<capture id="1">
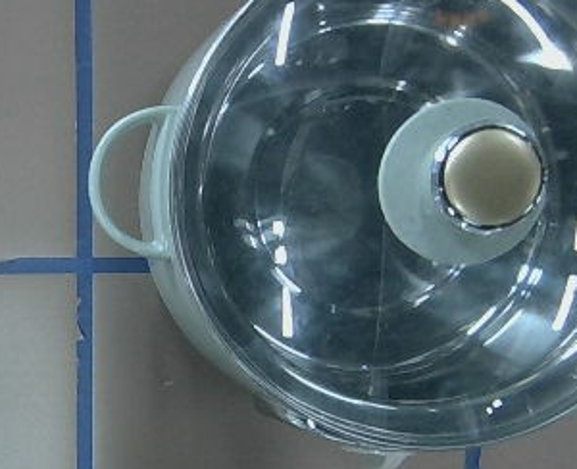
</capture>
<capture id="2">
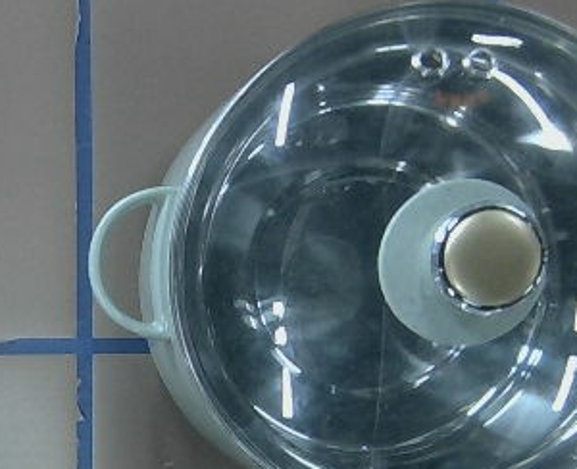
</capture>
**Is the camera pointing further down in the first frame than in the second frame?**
Yes.

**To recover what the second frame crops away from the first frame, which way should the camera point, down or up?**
Down.

